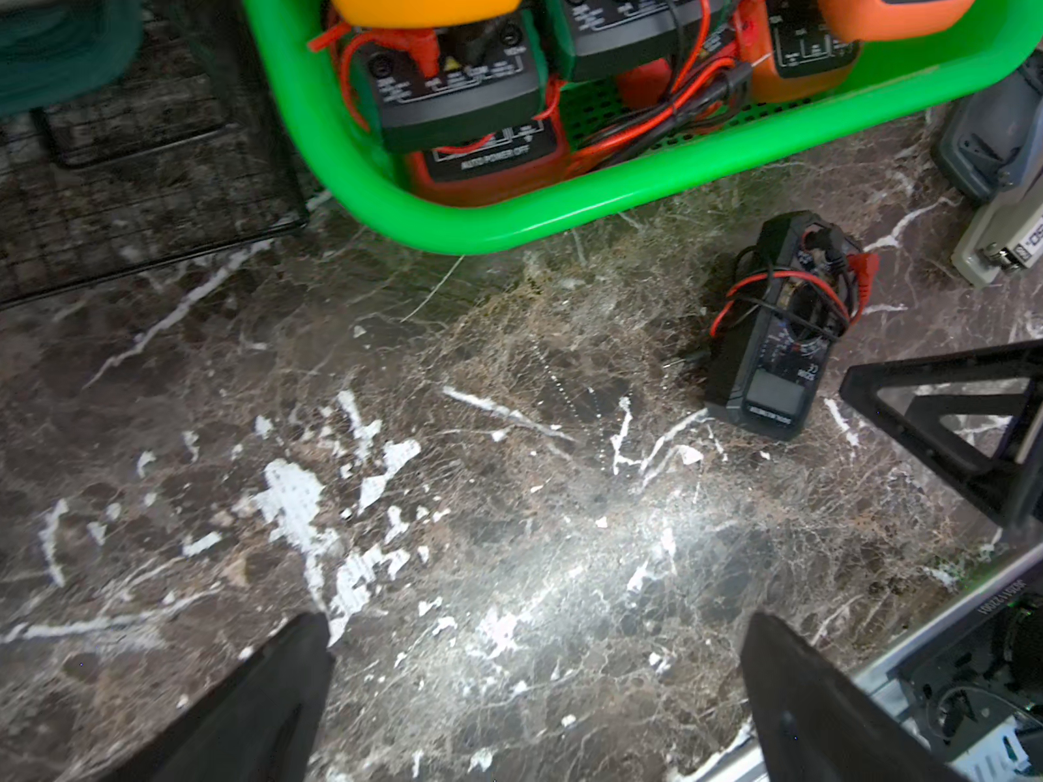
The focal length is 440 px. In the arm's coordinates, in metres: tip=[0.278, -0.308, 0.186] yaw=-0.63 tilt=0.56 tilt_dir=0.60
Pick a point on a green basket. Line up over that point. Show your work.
Green basket: at (1003, 34)
Spot straight below the gripper: (475, 495)
Offset right in the picture ~ 0.252 m
Offset up in the picture ~ 0.223 m
Picture right, in the arm's axes = (cos(yaw), sin(yaw)) = (cos(-0.63), sin(-0.63)) = (0.808, -0.589)
Picture up, in the arm's axes = (-sin(yaw), cos(yaw)) = (0.589, 0.808)
Move = offset right * picture right + offset up * picture up = 0.252 * (0.808, -0.589) + 0.223 * (0.589, 0.808) = (0.335, 0.032) m
New position = tip + move = (0.278, -0.308) + (0.335, 0.032) = (0.613, -0.276) m
Distance to move = sqrt(0.335**2 + 0.032**2) = 0.337 m
Lined up already (within 0.02 m)? 0.337 >= 0.02, so no
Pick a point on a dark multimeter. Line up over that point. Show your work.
Dark multimeter: at (786, 36)
Spot straight below the gripper: (475, 495)
Offset right in the picture ~ 0.175 m
Offset up in the picture ~ 0.254 m
Picture right, in the arm's axes = (cos(yaw), sin(yaw)) = (cos(-0.63), sin(-0.63)) = (0.808, -0.589)
Picture up, in the arm's axes = (-sin(yaw), cos(yaw)) = (0.589, 0.808)
Move = offset right * picture right + offset up * picture up = 0.175 * (0.808, -0.589) + 0.254 * (0.589, 0.808) = (0.291, 0.102) m
New position = tip + move = (0.278, -0.308) + (0.291, 0.102) = (0.569, -0.206) m
Distance to move = sqrt(0.291**2 + 0.102**2) = 0.308 m
Lined up already (within 0.02 m)? 0.308 >= 0.02, so no
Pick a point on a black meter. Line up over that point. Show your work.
Black meter: at (799, 294)
Spot straight below the gripper: (475, 495)
Offset right in the picture ~ 0.178 m
Offset up in the picture ~ 0.110 m
Picture right, in the arm's axes = (cos(yaw), sin(yaw)) = (cos(-0.63), sin(-0.63)) = (0.808, -0.589)
Picture up, in the arm's axes = (-sin(yaw), cos(yaw)) = (0.589, 0.808)
Move = offset right * picture right + offset up * picture up = 0.178 * (0.808, -0.589) + 0.110 * (0.589, 0.808) = (0.209, -0.016) m
New position = tip + move = (0.278, -0.308) + (0.209, -0.016) = (0.487, -0.324) m
Distance to move = sqrt(0.209**2 + (-0.016)**2) = 0.210 m
Lined up already (within 0.02 m)? 0.210 >= 0.02, so no
